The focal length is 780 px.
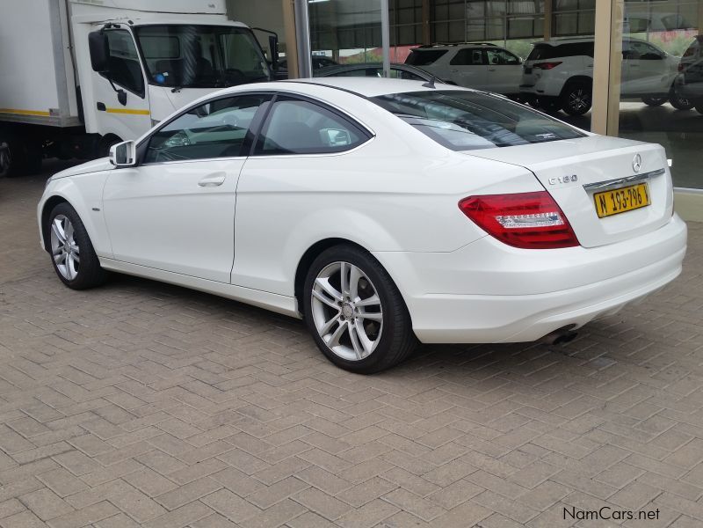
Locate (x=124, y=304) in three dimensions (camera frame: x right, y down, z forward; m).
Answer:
(-1.70, 0.30, 5.87)

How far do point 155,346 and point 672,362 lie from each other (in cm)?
306

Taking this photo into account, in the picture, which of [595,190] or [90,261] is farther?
[90,261]

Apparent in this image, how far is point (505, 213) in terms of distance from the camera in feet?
11.9

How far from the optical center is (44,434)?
3693 millimetres

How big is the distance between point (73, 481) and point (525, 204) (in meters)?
2.32

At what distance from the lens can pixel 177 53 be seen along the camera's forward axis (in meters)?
9.66

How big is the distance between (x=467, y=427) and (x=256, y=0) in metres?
9.28

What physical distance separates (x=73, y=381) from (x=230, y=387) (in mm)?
906

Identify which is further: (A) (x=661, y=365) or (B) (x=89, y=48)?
(B) (x=89, y=48)

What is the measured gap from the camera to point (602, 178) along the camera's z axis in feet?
12.6

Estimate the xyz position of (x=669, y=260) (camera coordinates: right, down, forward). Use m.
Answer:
(1.69, -0.02, 4.16)

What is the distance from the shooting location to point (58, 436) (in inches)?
144

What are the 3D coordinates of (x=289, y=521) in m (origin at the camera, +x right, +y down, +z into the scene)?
(-0.23, 0.96, 2.92)

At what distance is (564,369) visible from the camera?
14.1ft

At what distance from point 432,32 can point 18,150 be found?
14.6 m

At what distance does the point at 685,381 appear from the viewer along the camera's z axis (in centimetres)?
409

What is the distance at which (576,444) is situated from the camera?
3434 mm

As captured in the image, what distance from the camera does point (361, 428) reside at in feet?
12.0

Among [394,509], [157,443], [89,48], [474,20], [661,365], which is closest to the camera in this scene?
[394,509]

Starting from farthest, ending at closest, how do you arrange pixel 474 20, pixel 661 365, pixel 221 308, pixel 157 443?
1. pixel 474 20
2. pixel 221 308
3. pixel 661 365
4. pixel 157 443

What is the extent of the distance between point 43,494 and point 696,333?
3.74 m

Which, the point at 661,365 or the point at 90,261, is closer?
the point at 661,365
